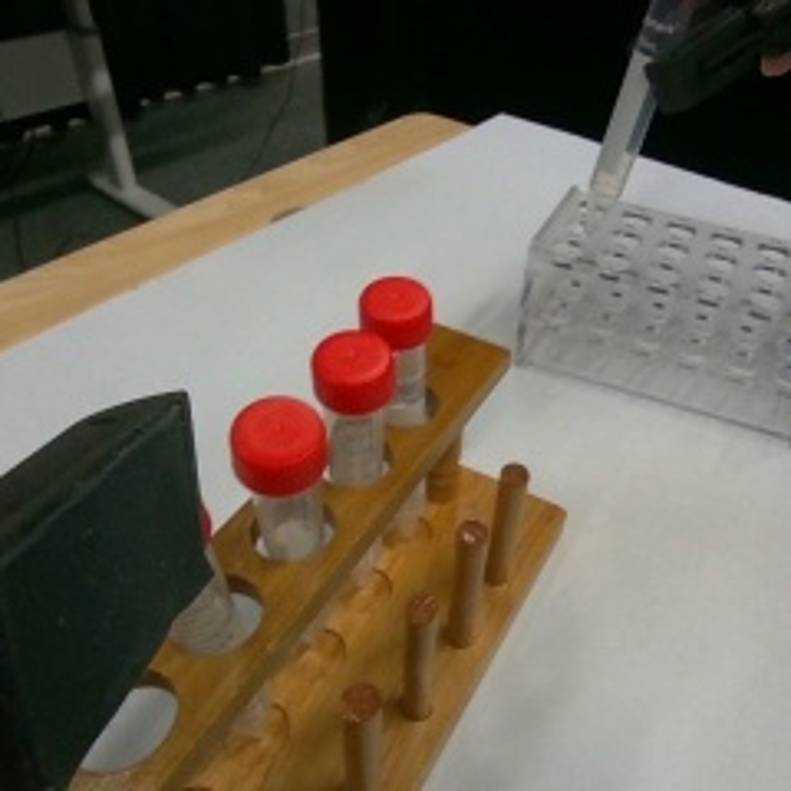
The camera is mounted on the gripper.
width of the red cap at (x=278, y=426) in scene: 2.0 cm
